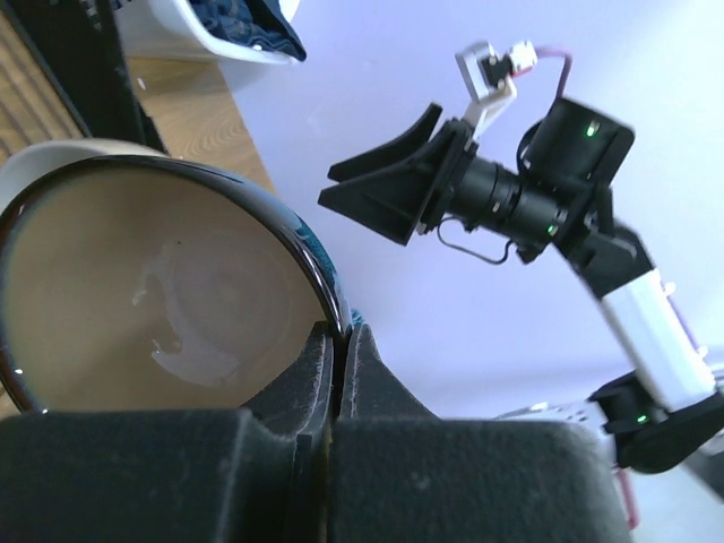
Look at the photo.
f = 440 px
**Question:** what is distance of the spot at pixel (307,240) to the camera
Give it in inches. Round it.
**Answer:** 5 inches

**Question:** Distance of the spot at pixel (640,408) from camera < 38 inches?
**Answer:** yes

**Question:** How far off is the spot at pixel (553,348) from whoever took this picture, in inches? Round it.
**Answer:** 33 inches

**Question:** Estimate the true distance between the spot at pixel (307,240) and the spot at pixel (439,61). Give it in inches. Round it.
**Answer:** 24 inches

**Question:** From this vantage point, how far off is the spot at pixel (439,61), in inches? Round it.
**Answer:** 25 inches

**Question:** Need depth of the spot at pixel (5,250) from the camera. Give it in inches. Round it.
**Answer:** 5 inches

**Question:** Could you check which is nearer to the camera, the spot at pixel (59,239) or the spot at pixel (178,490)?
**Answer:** the spot at pixel (178,490)

